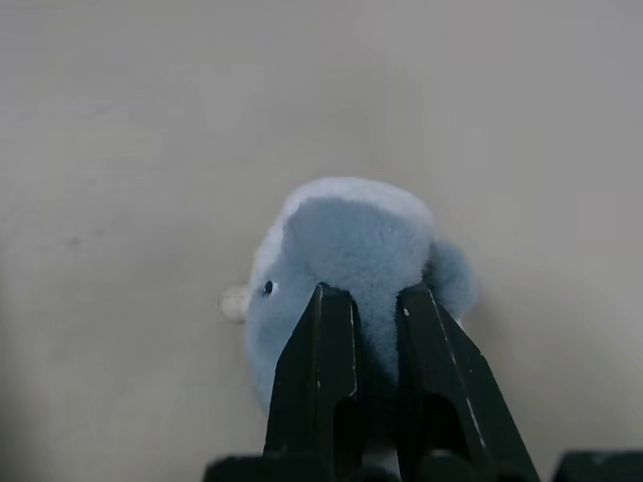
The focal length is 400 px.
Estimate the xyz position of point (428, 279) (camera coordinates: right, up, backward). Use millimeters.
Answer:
(27, -9, -95)

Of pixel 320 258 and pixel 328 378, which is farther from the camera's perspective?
pixel 320 258

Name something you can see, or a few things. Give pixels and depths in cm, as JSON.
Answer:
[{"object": "small pale-blue fluffy plush charm", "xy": [353, 246], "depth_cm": 8.6}]

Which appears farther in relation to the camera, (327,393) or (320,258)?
(320,258)

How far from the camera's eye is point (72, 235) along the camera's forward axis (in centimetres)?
15.4

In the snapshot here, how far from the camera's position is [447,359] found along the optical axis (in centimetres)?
6.6

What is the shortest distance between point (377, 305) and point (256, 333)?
0.117 ft

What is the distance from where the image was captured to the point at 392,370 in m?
0.077

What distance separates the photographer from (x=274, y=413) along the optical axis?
60mm

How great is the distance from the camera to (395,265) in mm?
83

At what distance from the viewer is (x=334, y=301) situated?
3.07 inches

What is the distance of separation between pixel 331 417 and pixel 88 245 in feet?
0.438

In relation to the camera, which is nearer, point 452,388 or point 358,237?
point 452,388

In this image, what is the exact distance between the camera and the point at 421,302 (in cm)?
7.7

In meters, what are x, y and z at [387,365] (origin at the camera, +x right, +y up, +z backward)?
(0.014, -0.024, -0.077)

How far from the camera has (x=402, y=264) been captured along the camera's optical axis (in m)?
0.084

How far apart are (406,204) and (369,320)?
3.1 centimetres

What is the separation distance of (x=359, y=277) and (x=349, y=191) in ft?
0.074
